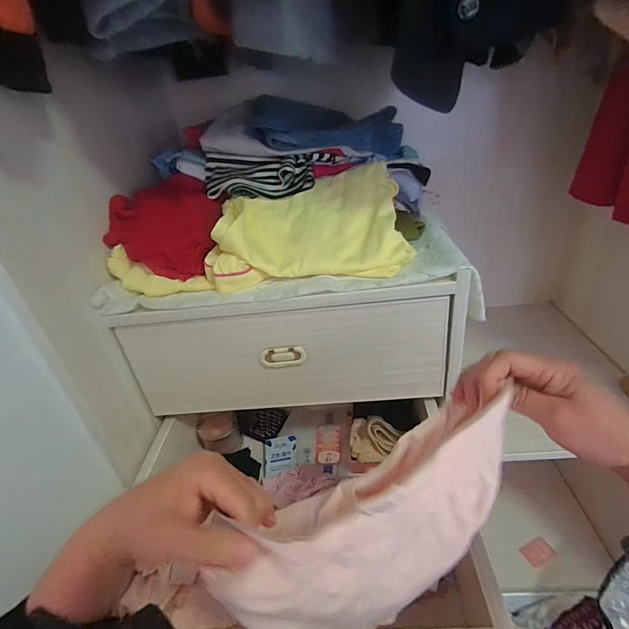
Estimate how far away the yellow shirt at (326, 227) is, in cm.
57.2
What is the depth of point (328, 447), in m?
0.74
